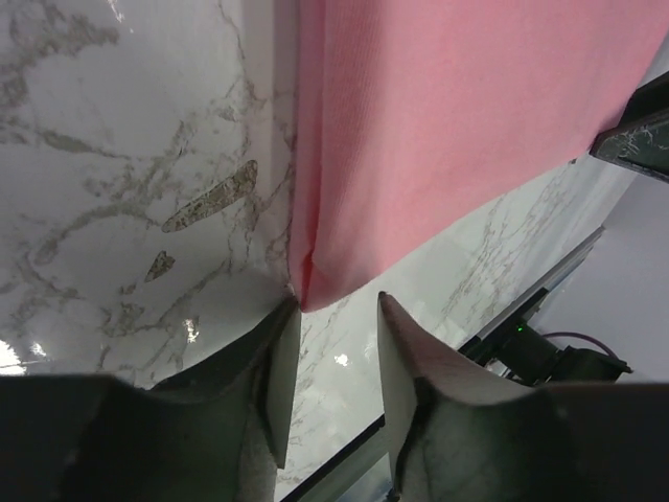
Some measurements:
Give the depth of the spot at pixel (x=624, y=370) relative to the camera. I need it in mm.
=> 474
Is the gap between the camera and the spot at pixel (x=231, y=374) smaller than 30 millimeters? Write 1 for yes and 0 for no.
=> 0
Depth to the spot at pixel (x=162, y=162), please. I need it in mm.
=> 84
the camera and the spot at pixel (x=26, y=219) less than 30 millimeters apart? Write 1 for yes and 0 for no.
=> 0
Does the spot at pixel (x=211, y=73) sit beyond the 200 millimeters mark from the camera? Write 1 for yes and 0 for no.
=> 0
